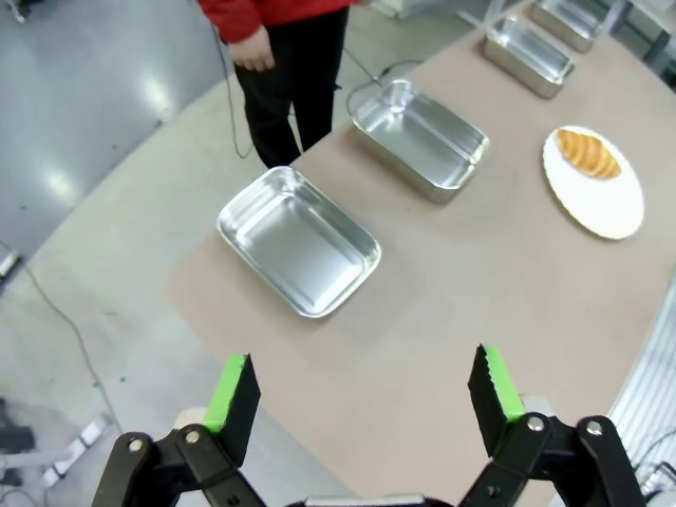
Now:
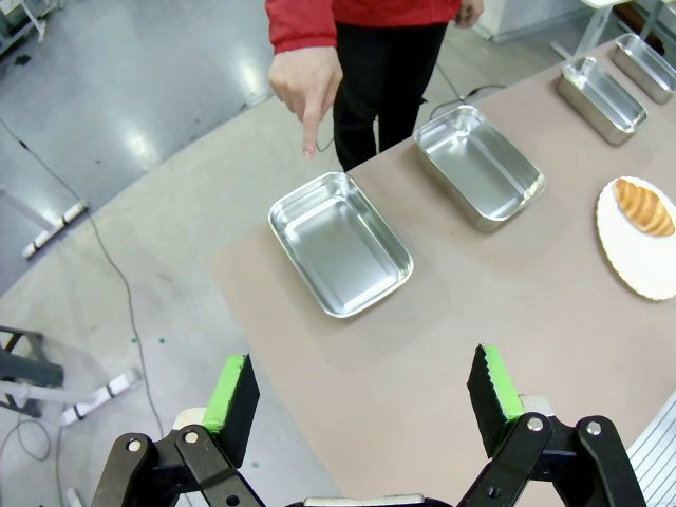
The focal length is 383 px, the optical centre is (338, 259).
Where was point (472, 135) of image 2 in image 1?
[408, 109]
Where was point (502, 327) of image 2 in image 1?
[477, 293]
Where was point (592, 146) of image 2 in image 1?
[525, 102]
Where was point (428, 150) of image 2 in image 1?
[368, 129]
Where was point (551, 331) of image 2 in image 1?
[525, 287]
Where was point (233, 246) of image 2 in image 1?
[185, 266]
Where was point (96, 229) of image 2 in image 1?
[33, 278]
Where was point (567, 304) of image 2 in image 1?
[534, 258]
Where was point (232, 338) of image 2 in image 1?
[193, 362]
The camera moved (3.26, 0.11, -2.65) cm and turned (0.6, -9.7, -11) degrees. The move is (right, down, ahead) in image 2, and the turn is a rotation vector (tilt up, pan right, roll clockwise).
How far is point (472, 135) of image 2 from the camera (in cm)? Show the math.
In image 1: (408, 109)
Lens distortion: too large to triangulate
Depth by eye ~ 57.3 cm
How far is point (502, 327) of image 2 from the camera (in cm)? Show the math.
In image 1: (477, 293)
Lens distortion: too large to triangulate
Depth by eye ~ 47.7 cm
